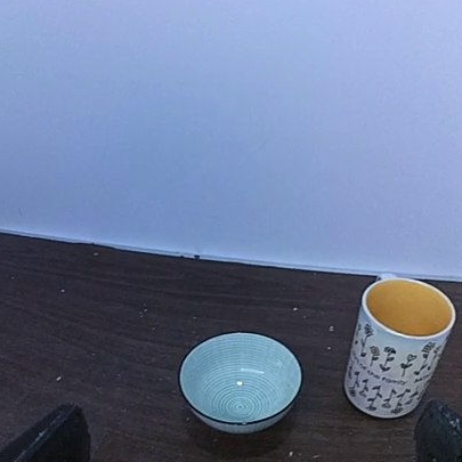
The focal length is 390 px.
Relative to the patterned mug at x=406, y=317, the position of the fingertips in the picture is lower.
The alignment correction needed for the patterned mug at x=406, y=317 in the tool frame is 16.0 centimeters right and 14.2 centimeters down.
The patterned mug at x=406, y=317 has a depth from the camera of 35.7 centimeters.
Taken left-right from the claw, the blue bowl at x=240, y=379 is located 0.6 centimeters left.
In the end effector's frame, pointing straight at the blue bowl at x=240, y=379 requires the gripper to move down.
